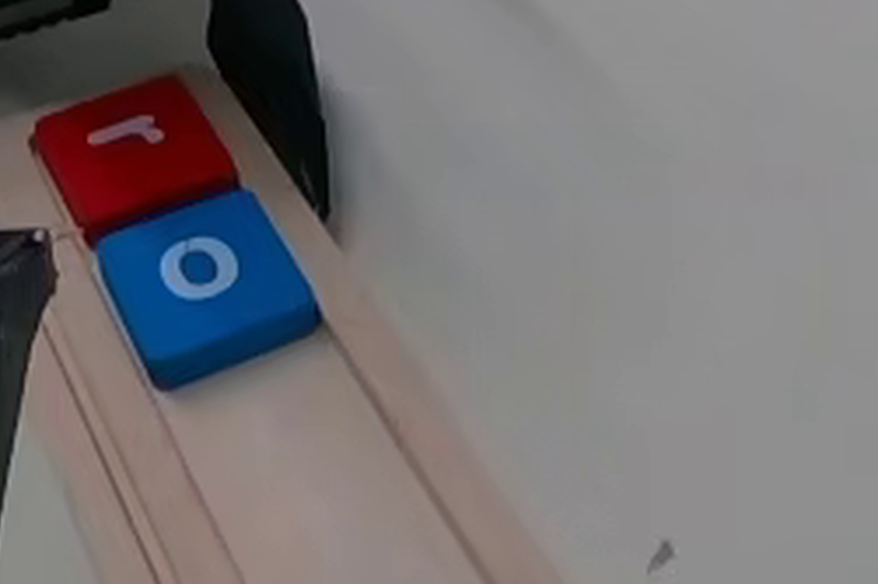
<question>Does hugging the right side of the frame give less or more clearance from the red block at 138,152 than hugging the left side?</question>
<answer>more</answer>
<question>If you stood in front of the camera looking at it, would the red block at 138,152 be on your left?</question>
<answer>no</answer>
